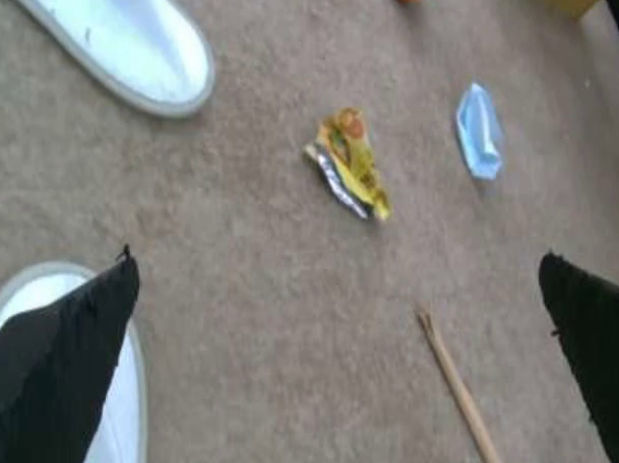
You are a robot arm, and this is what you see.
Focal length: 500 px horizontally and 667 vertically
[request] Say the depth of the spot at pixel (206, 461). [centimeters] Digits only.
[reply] 36.3
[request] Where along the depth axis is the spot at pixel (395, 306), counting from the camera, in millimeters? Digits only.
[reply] 527
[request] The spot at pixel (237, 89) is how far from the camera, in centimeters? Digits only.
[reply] 51.6
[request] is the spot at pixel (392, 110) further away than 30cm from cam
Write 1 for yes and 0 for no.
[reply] 1
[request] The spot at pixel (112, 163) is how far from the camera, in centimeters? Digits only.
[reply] 41.1
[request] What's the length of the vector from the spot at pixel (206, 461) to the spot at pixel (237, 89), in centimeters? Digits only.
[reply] 28.5
